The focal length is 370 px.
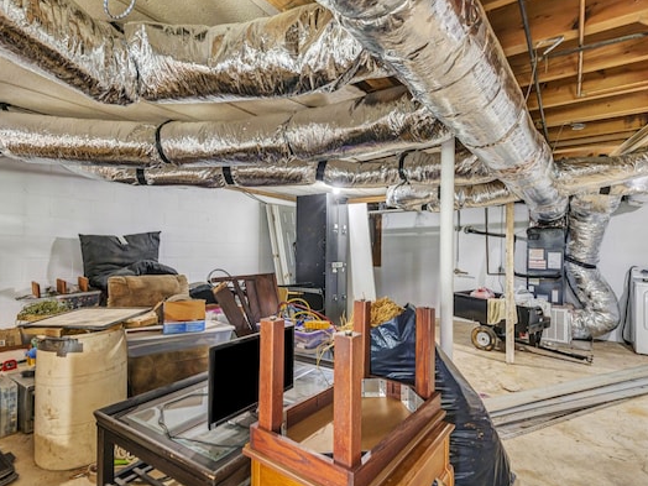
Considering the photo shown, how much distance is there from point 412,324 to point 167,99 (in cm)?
165

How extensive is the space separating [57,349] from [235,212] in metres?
4.00

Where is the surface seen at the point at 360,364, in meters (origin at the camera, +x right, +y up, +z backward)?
(0.09, -0.30, -0.90)

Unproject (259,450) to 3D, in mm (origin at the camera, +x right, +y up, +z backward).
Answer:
(-191, -604, -1044)

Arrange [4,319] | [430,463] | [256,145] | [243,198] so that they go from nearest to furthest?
[430,463]
[256,145]
[4,319]
[243,198]

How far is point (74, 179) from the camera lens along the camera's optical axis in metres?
3.84

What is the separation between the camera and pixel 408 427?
112 centimetres

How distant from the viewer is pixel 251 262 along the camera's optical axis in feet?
19.8

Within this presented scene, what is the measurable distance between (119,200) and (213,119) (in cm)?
225

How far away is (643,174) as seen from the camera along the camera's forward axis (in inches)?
118

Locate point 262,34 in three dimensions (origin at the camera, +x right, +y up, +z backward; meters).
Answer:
(-0.24, 0.80, -1.40)

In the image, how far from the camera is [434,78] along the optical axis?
4.16 ft

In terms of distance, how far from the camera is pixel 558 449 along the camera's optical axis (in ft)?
8.45

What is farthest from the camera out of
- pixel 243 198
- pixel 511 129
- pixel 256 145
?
pixel 243 198

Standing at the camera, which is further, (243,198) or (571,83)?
(243,198)

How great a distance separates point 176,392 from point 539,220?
5.44 m

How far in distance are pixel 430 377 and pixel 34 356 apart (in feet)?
9.45

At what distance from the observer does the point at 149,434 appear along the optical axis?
1.19 metres

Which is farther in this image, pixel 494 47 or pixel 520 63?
pixel 520 63

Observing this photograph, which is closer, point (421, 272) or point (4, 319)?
point (4, 319)

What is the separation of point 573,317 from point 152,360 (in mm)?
5414

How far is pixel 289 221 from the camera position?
20.7 ft

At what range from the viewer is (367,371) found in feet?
4.91
